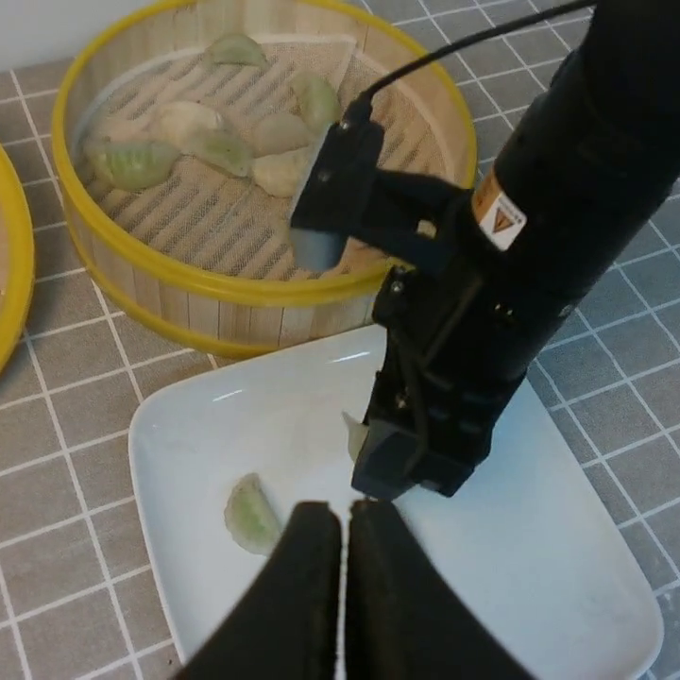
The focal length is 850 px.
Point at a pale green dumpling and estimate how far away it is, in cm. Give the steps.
Pixel: (251, 522)
Endpoints: (227, 528), (271, 508)
Size in pixels = √((271 − 227)² + (528 − 508)²) = 48 px
Real size ≈ 2.6 cm
Distance from the camera = focal length × real size / size in pixels = 850 × 2.6 / 48 = 46.0 cm
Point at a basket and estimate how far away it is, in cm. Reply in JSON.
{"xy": [205, 280], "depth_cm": 45.5}
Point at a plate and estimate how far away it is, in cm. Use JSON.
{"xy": [519, 539], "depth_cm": 46.7}
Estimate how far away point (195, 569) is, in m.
0.434
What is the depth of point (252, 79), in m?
0.597
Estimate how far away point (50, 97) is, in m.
0.609
